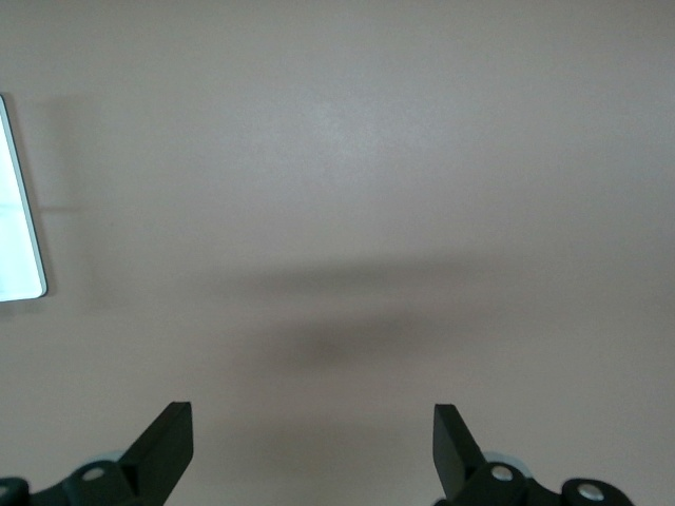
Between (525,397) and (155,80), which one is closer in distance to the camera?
(155,80)

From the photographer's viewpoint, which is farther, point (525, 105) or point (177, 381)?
point (177, 381)

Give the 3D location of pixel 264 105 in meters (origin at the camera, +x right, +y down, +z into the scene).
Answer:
(-0.085, -0.169, 0.453)

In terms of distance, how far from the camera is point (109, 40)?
44.6cm

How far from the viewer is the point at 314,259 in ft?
1.577

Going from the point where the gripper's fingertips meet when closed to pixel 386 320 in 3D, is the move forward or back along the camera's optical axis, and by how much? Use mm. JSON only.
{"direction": "forward", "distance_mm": 326}

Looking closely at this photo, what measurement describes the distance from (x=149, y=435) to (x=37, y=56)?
0.512m

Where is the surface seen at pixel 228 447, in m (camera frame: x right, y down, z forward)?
(-0.145, 0.245, 0.523)

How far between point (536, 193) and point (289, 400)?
1.259ft

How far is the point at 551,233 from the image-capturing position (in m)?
0.469

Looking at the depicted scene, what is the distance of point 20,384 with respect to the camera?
51.7 centimetres

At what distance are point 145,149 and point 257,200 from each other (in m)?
0.141

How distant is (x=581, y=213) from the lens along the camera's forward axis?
1.522ft

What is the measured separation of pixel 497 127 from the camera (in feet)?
1.479

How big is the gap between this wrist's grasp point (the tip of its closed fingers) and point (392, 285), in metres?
0.328

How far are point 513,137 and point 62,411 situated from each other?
64.6 cm

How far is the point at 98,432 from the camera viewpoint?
525 millimetres

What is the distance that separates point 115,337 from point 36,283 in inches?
4.45

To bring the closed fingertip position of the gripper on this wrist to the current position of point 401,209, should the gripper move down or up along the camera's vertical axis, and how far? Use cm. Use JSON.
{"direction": "up", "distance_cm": 11.8}

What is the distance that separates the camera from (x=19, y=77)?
1.492 feet

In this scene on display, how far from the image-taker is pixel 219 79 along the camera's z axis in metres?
0.450

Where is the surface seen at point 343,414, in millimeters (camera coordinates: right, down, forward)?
(3, 197, 512)

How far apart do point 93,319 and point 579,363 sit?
0.598 meters

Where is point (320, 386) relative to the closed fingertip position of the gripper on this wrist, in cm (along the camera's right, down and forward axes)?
(-1.5, 9.8, 34.2)
